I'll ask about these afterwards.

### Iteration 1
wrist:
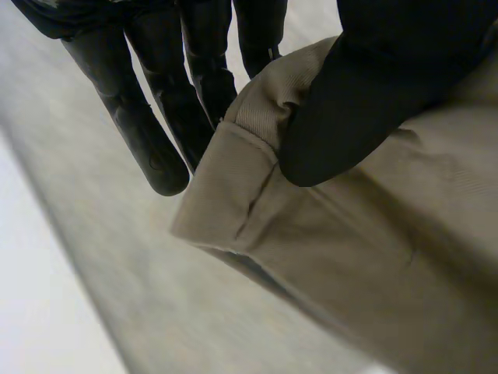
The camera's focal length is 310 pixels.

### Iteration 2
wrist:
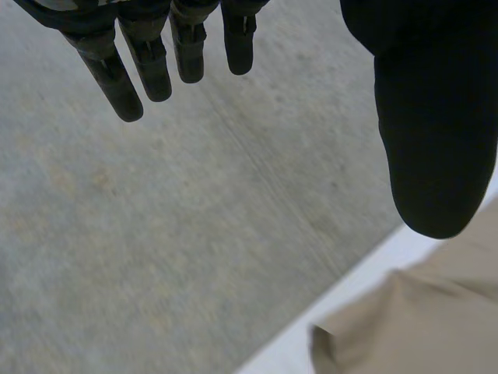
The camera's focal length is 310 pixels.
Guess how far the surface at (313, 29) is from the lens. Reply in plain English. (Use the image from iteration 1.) Its depth is about 60.0 centimetres.
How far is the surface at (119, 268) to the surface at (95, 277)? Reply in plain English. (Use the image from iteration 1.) Roughly 4.7 centimetres.
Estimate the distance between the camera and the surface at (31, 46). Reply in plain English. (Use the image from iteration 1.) That's 62.5 centimetres.
